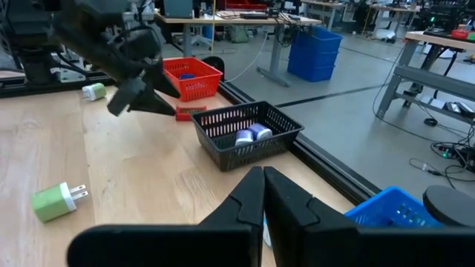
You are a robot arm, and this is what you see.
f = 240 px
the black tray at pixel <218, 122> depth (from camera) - 0.419 m
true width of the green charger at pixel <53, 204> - 0.034 m
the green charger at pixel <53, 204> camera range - 0.259 m
